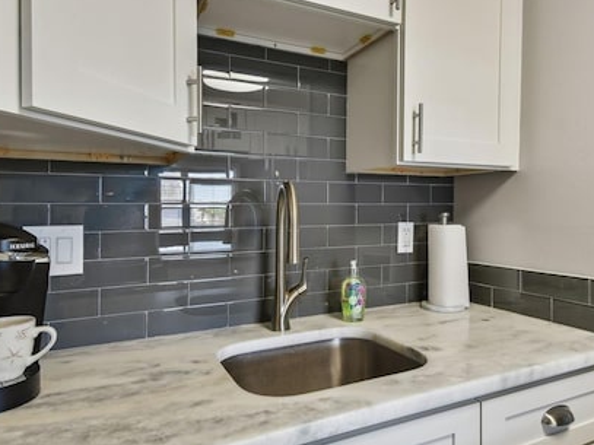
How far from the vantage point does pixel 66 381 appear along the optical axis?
92cm

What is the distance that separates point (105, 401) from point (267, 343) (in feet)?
1.60

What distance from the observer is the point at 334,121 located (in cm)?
150

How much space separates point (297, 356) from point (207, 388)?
436 mm

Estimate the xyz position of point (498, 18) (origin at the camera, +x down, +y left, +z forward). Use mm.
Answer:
(-647, -640, 1366)

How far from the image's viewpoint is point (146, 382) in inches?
36.0

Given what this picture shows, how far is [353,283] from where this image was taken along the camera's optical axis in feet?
4.52

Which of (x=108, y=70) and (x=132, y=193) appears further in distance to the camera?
(x=132, y=193)

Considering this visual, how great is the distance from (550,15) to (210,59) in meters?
1.05

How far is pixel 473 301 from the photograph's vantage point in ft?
5.24

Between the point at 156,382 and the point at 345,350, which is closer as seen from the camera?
the point at 156,382

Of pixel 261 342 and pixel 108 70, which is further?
pixel 261 342

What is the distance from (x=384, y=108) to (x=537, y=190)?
1.86 ft

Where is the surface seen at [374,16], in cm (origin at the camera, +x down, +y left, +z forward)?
(-56, -21, 120)

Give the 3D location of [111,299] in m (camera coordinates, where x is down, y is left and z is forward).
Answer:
(0.21, 0.49, 1.20)

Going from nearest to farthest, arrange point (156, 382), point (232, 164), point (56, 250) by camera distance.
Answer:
point (156, 382) < point (56, 250) < point (232, 164)

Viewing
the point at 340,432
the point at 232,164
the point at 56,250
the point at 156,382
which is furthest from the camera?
the point at 232,164

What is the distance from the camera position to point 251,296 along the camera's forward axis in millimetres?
1379

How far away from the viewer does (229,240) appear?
1.35m

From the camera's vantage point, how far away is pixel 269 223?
1.40 metres

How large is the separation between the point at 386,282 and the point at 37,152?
112 cm

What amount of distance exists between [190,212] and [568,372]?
108 cm

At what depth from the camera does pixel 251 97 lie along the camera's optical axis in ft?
4.52
